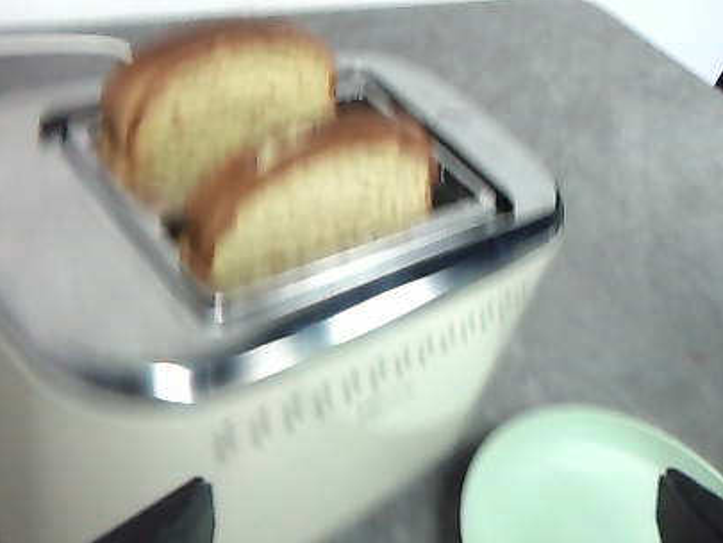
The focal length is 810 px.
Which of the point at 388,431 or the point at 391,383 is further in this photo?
the point at 388,431

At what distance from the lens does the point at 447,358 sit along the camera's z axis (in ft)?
1.179

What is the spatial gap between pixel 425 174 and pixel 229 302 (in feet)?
0.320

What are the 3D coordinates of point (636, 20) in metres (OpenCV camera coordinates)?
(0.451, -0.413, 1.316)

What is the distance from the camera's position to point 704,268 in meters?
0.715

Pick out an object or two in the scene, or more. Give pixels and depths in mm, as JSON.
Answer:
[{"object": "toaster", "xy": [213, 356], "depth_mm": 259}]

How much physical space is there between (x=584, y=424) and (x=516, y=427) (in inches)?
1.94

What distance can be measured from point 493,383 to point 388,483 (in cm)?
14.6

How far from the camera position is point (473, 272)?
1.075ft

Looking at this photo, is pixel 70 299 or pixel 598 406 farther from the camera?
pixel 598 406

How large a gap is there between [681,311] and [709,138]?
36.1cm

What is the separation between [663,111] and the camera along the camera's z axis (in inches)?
37.29

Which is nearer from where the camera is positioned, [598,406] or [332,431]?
[332,431]

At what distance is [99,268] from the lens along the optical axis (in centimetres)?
27.3

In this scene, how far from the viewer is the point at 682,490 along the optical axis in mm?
106

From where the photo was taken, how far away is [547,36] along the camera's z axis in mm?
1022

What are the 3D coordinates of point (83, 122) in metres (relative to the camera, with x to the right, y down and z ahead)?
(-0.106, -0.057, 0.325)

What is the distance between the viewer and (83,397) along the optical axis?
25.0 cm
